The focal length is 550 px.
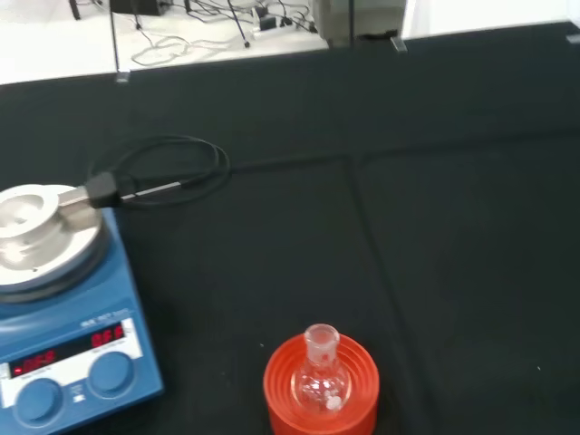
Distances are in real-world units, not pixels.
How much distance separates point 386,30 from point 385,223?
6.653 ft

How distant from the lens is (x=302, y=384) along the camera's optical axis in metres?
0.454

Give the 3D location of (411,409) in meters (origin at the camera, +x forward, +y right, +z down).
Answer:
(0.488, 0.104, 0.167)

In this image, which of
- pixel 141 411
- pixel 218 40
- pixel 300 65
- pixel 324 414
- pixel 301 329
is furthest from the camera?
pixel 218 40

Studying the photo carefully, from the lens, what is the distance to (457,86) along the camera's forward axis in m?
0.888

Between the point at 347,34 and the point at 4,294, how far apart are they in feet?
7.359

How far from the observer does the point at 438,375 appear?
1.675 feet

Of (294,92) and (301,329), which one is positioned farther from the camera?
(294,92)

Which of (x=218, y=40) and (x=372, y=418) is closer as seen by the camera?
(x=372, y=418)

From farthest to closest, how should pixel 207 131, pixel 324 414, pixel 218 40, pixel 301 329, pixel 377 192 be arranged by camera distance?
pixel 218 40 → pixel 207 131 → pixel 377 192 → pixel 301 329 → pixel 324 414

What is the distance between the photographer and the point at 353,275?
605 millimetres

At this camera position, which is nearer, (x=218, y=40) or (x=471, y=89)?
(x=471, y=89)

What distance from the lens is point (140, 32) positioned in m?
2.894

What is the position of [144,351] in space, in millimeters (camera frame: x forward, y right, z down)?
(505, -134, 121)

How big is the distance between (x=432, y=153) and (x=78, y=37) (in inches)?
103.10

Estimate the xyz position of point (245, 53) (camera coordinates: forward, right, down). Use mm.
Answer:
(2656, -227, -788)

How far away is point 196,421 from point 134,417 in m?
0.056

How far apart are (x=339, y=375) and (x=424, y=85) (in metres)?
0.586

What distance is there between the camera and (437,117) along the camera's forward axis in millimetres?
825

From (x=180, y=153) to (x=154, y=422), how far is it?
40.8 centimetres

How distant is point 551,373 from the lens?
0.506 m

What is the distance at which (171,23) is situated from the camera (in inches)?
116.41

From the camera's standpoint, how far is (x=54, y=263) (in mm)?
520
